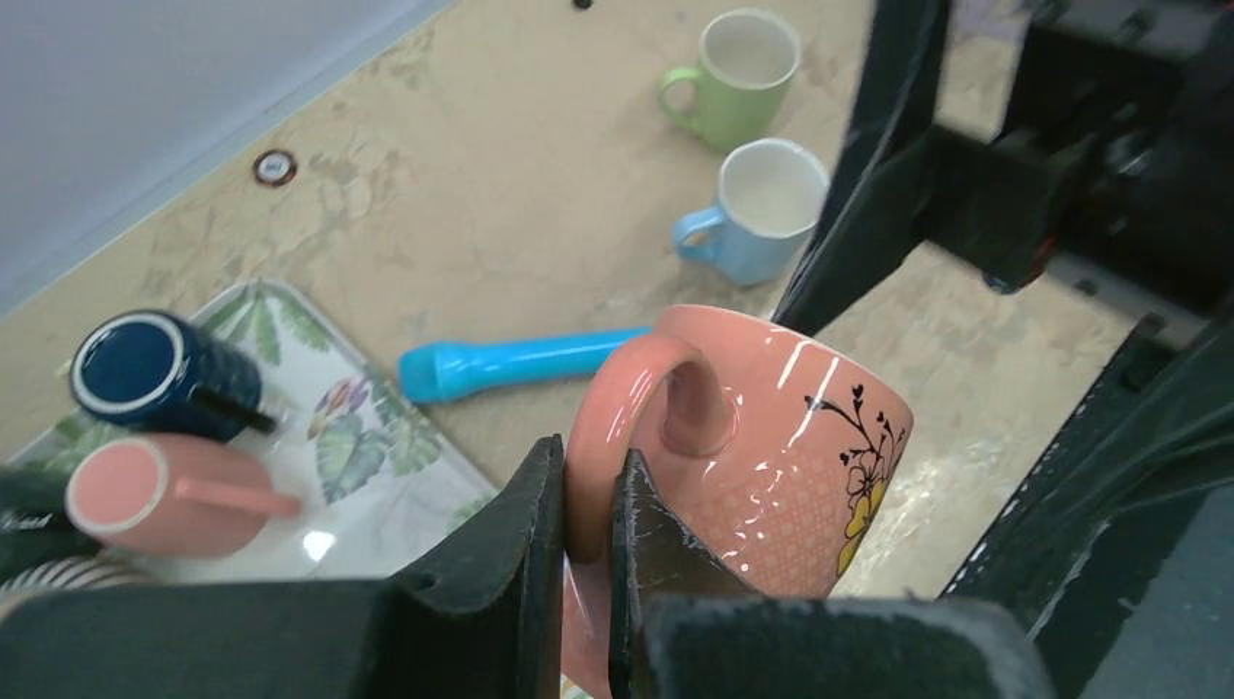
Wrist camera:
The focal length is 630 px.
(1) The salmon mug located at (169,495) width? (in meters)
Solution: 0.078 meters
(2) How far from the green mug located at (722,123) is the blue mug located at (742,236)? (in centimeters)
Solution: 15.1 centimeters
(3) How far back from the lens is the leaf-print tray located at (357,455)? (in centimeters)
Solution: 48.6 centimeters
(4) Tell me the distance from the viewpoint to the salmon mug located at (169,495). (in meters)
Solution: 0.375 meters
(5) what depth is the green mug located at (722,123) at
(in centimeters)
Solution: 54.8 centimeters
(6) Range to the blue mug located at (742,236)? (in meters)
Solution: 0.454 meters
